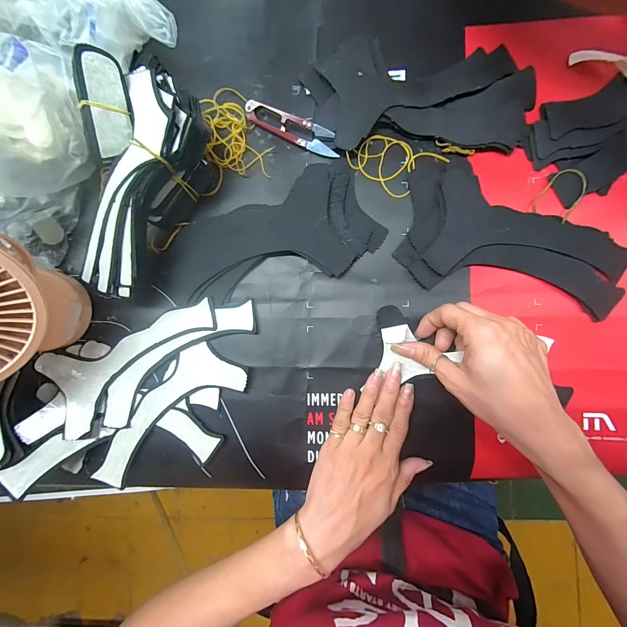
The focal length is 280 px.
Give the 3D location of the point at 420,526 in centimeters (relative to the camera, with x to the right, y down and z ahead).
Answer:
(12.6, 25.2, 33.2)

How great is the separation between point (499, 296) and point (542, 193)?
0.343ft

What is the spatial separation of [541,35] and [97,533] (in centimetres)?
164.0

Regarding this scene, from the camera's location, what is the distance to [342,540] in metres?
0.23

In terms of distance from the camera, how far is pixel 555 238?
0.26 metres

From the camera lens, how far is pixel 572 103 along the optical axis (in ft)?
0.85

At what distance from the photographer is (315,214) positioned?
0.27 m

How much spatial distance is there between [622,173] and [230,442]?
0.46m

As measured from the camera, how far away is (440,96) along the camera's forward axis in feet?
0.89

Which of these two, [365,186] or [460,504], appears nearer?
[365,186]

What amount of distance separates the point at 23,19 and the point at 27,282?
0.21 metres

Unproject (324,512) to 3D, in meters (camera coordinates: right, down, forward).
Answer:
(0.009, 0.170, 0.239)

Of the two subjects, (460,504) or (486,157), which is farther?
(460,504)

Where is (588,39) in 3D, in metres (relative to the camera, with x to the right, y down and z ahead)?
(0.263, -0.262, 0.269)

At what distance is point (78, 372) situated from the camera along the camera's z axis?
28.9 cm

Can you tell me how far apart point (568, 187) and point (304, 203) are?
0.812 feet

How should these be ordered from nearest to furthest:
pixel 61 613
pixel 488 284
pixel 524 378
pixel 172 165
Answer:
1. pixel 524 378
2. pixel 172 165
3. pixel 488 284
4. pixel 61 613

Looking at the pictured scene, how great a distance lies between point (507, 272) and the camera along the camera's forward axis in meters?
0.27

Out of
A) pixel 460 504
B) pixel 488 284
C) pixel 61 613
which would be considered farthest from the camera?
pixel 61 613

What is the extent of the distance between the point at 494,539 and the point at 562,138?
0.47m

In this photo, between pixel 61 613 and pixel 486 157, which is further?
pixel 61 613

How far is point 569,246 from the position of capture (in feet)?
0.87

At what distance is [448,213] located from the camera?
266 mm
